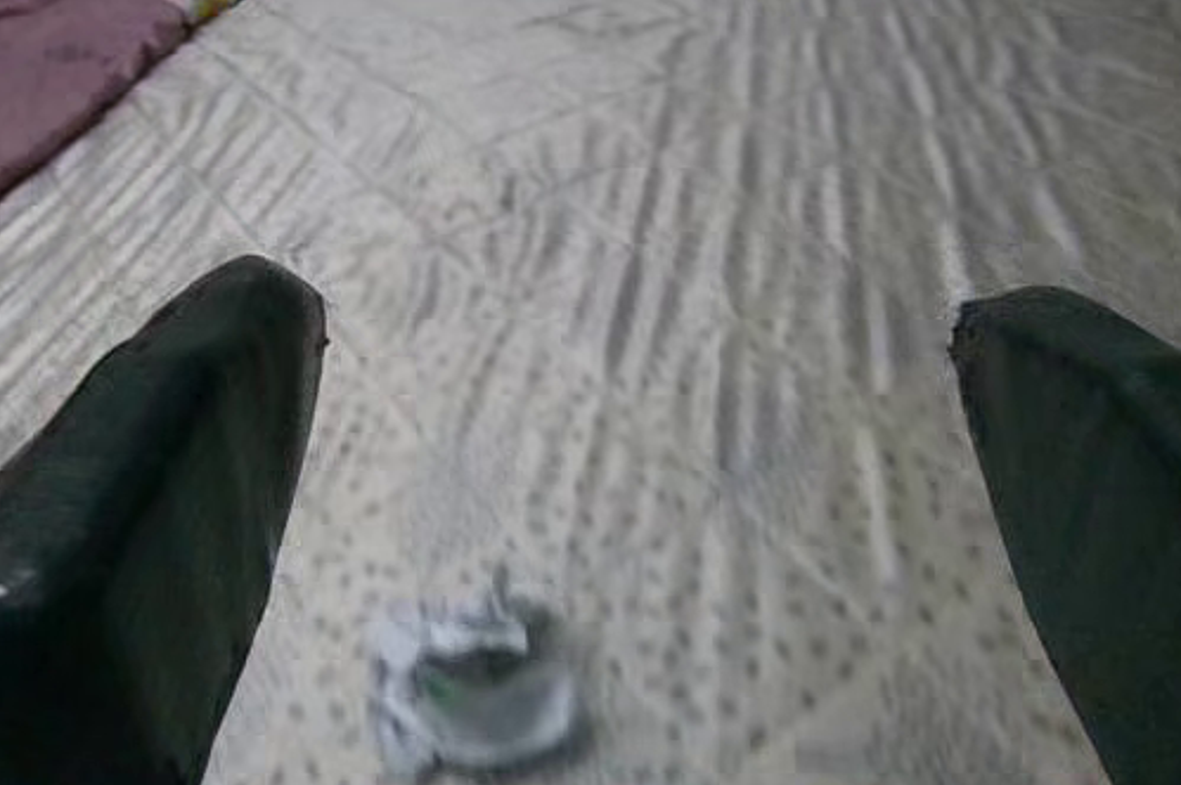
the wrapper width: 81 mm
